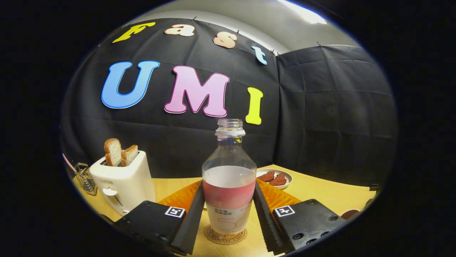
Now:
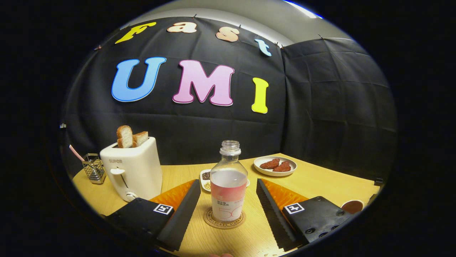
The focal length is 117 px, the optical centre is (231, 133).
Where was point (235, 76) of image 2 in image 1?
[230, 85]
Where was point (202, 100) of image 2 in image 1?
[195, 110]
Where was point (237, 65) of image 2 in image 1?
[232, 73]
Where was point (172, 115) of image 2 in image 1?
[164, 125]
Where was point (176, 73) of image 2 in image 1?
[169, 80]
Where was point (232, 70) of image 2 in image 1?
[227, 79]
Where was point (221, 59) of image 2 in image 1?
[216, 66]
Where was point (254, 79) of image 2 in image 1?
[249, 89]
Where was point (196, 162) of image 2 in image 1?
[188, 175]
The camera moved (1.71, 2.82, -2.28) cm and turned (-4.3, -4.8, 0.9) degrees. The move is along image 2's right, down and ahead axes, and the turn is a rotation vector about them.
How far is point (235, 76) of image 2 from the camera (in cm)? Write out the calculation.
Match in image 1: (230, 85)
Lens distortion: too large to triangulate
Depth by eye ≈ 66.7 cm
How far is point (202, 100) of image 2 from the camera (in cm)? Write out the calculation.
Match in image 1: (195, 110)
Lens distortion: too large to triangulate
Depth by eye ≈ 56.7 cm
